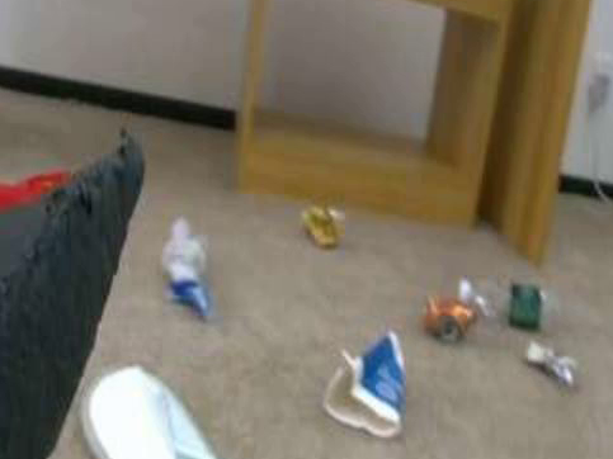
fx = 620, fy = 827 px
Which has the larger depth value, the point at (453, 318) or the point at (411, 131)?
Depth comparison of the point at (453, 318) and the point at (411, 131): the farther is the point at (411, 131).

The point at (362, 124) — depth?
From where the picture was taken, the point at (362, 124) is about 188 centimeters away.

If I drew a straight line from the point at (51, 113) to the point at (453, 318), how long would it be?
The point at (51, 113) and the point at (453, 318) sit about 116 centimeters from each other.

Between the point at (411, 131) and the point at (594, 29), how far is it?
The estimated distance from the point at (411, 131) to the point at (594, 29) is 67 centimeters.

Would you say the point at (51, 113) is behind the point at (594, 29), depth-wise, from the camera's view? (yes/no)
no

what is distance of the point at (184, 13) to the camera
The depth at the point at (184, 13) is 175 centimeters.

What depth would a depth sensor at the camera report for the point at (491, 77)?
Relative to the camera, the point at (491, 77) sits at a depth of 139 centimeters.

